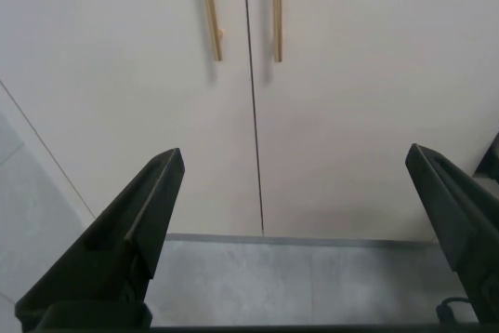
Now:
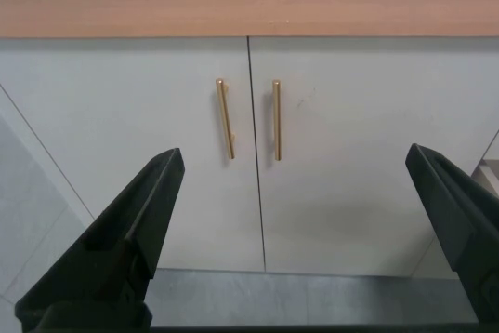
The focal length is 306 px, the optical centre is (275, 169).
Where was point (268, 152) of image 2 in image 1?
[265, 57]
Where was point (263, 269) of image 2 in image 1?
[261, 233]
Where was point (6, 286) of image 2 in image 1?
out of view
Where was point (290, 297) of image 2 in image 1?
[291, 268]
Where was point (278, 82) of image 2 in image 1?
out of view
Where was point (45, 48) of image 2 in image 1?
out of view
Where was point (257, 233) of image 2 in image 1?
[253, 183]
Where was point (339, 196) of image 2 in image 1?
[352, 128]
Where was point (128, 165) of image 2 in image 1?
[92, 80]
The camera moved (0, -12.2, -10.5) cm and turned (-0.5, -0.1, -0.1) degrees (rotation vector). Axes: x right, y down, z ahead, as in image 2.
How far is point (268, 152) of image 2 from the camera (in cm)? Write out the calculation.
Same point in image 1: (265, 57)
Lens distortion: small
Corrected for the turn = (265, 57) rotated by (0.5, 0.1, 0.1) degrees = (266, 54)
Disparity in y = 54 - 152 = -98 px
Pixels from centre = 54 - 169 = -115 px
Depth = (focal length * move down - pixels from centre * move ahead) / disparity = (306 * (-12.2) - (-115) * (-10.5)) / (-98) = (-3733.2 - 1207.5) / (-98) = -4940.7 / (-98) = 50.4 cm
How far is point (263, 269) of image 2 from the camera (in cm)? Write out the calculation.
Same point in image 1: (261, 233)
Lens distortion: small
Corrected for the turn = (261, 233) rotated by (0.5, 0.1, 0.1) degrees = (261, 230)
Disparity in y = 230 - 269 = -39 px
Pixels from centre = 230 - 169 = 61 px
Depth = (focal length * move down - pixels from centre * move ahead) / disparity = (306 * (-12.2) - 61 * (-10.5)) / (-39) = (-3733.2 - (-640.5)) / (-39) = -3092.7 / (-39) = 79.3 cm
